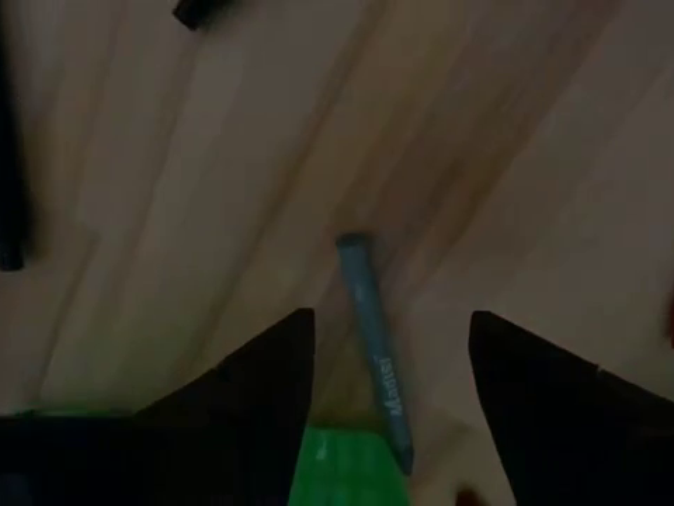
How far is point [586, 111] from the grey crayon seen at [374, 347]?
3.4 in
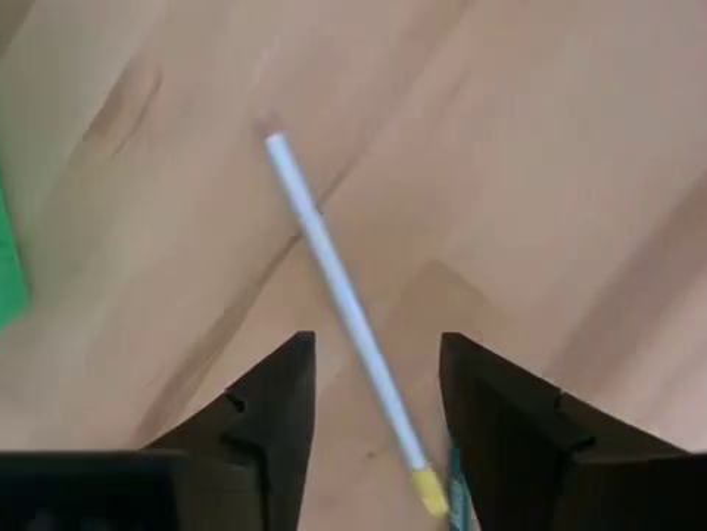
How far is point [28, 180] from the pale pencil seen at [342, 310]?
5.3 in
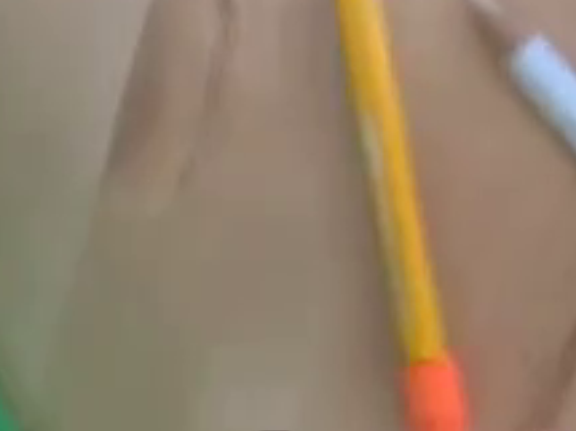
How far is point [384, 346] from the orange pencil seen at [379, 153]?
1.4 in
